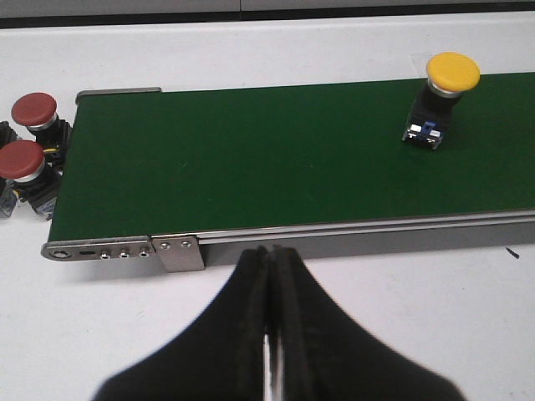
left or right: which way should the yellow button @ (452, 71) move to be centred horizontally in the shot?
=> left
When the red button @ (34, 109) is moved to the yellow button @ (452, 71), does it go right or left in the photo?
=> right
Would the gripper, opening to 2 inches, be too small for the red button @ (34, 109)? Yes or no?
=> No
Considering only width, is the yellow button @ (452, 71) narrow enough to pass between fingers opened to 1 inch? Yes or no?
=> No
